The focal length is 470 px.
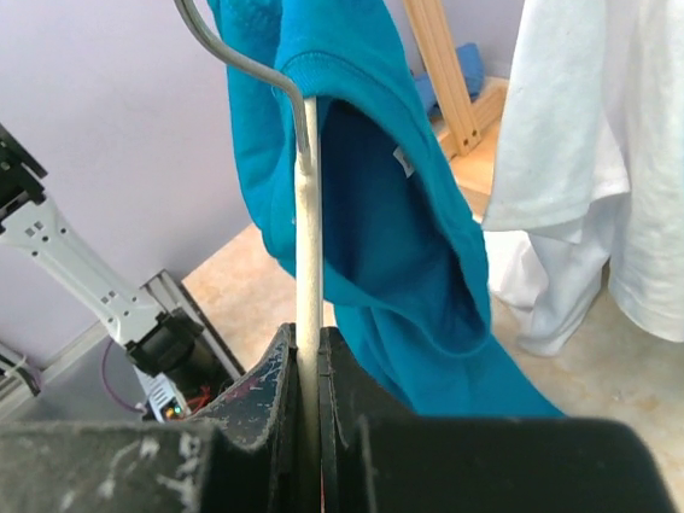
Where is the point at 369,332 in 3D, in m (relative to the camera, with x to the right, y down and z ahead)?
(0.013, 0.035, 0.215)

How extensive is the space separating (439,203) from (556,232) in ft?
0.460

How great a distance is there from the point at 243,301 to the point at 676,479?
58.7 centimetres

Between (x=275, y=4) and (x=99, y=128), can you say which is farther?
(x=99, y=128)

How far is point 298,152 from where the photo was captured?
13.5 centimetres

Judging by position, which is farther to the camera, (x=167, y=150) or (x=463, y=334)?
(x=167, y=150)

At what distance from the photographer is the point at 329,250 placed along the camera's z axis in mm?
192

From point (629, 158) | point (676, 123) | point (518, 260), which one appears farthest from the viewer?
point (518, 260)

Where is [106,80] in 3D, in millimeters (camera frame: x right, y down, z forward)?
(-362, -271, 718)

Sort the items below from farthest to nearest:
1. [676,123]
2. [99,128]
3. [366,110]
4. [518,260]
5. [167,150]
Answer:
[167,150] → [99,128] → [518,260] → [676,123] → [366,110]

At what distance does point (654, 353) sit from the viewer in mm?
472

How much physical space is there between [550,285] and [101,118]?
691 mm

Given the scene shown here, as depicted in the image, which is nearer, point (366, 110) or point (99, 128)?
point (366, 110)

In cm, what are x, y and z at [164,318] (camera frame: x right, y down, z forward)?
(-21.7, 7.5, 56.7)

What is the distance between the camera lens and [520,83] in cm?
24.7

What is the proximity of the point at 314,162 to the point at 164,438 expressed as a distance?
0.109m

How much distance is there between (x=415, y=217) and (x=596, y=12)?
5.65 inches

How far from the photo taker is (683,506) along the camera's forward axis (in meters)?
0.383

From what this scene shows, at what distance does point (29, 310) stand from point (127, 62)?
449 millimetres

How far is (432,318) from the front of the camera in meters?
0.204

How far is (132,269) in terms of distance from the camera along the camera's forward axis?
0.872m

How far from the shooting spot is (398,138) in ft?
0.550

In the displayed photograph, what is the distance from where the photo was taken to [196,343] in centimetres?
61.0
